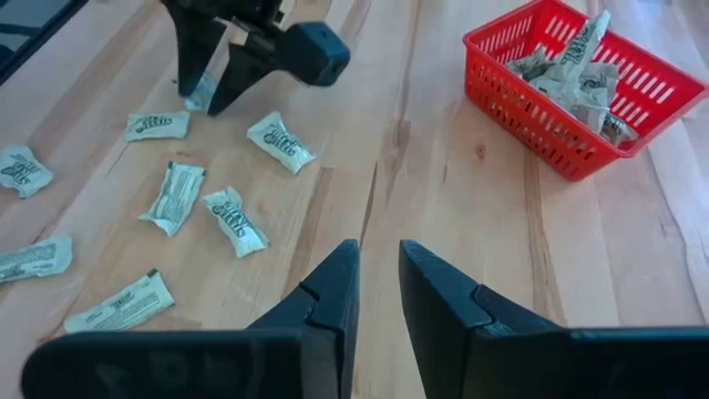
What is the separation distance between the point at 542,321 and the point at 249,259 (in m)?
0.22

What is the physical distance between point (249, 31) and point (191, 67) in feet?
0.22

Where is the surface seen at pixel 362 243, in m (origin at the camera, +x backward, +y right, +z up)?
(-0.257, 0.008, -0.032)

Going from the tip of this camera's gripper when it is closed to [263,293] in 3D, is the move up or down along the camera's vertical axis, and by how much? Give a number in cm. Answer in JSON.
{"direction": "down", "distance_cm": 4.4}

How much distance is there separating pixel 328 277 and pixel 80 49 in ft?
1.40

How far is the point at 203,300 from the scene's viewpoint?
23.4cm

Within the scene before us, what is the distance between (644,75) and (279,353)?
1.211ft

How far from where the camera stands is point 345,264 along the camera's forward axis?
8.8 cm

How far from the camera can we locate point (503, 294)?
9.40 inches

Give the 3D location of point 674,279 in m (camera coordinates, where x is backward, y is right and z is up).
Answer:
(-0.245, 0.221, -0.056)

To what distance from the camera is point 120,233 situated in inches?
10.15

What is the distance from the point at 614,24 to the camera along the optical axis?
39.5cm

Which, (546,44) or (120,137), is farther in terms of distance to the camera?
(546,44)

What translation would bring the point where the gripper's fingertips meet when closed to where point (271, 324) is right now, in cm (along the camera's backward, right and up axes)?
(4.8, -2.4, -0.3)

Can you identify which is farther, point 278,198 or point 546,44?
point 546,44

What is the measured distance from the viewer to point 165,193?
0.27m

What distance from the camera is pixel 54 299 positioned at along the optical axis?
9.16 inches

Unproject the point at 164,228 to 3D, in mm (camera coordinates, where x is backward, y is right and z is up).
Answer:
(-253, -132, -22)

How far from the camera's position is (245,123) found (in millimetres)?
313

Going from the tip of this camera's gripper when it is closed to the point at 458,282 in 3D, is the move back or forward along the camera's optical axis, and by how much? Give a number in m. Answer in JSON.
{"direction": "back", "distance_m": 0.033}

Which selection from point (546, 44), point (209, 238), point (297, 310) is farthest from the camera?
point (546, 44)

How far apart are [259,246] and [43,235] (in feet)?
0.52

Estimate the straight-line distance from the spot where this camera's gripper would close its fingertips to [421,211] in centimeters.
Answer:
16.7

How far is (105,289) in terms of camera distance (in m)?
0.24

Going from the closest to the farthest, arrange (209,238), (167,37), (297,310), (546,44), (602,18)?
1. (297,310)
2. (209,238)
3. (602,18)
4. (546,44)
5. (167,37)

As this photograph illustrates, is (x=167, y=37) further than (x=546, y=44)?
Yes

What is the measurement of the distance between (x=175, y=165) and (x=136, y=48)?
176 mm
